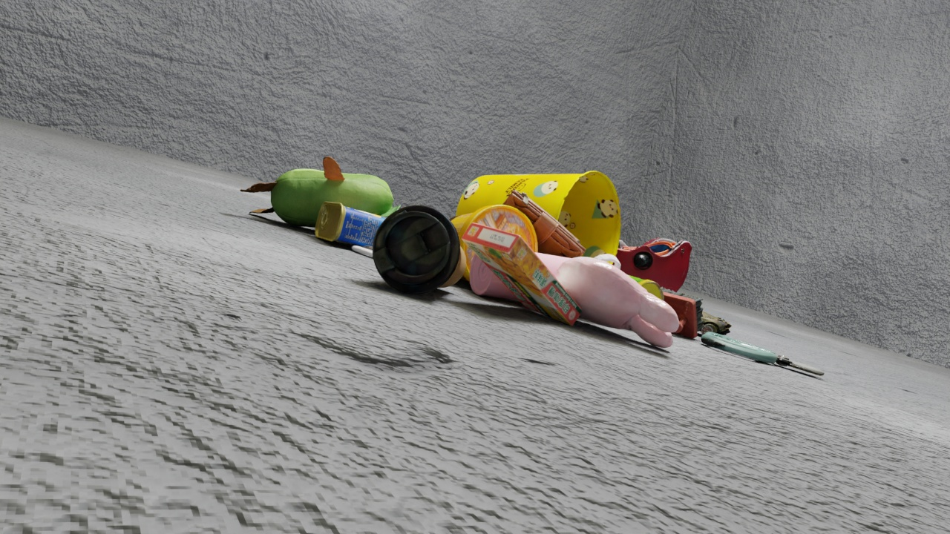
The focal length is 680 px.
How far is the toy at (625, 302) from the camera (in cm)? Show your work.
Edge pixels: (555, 272), (678, 329)
Physical span parallel to the image plane ~ 16.1 cm
Apparent span = sqrt((678 - 555)**2 + (329 - 272)**2) = 136 px
Distance from the camera = focal length * physical span / apparent span = 680 * 16.1 / 136 = 80.5 cm
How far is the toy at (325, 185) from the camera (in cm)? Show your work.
Edge pixels: (252, 211), (390, 189)
Physical span parallel to the image plane ~ 22.8 cm
Apparent span = sqrt((390 - 252)**2 + (211 - 189)**2) = 140 px
Distance from the camera = focal length * physical span / apparent span = 680 * 22.8 / 140 = 110.7 cm
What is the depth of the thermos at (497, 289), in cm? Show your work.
Edge pixels: (466, 272), (619, 268)
Physical span parallel to the image plane ~ 19.9 cm
Apparent span = sqrt((619 - 466)**2 + (272 - 268)**2) = 153 px
Distance from the camera = focal length * physical span / apparent span = 680 * 19.9 / 153 = 88.4 cm
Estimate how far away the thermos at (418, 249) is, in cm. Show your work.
Edge pixels: (372, 249), (460, 249)
Physical span parallel to the image plane ~ 9.7 cm
Apparent span = 460 - 372 = 88 px
Distance from the camera = focal length * physical span / apparent span = 680 * 9.7 / 88 = 75.0 cm
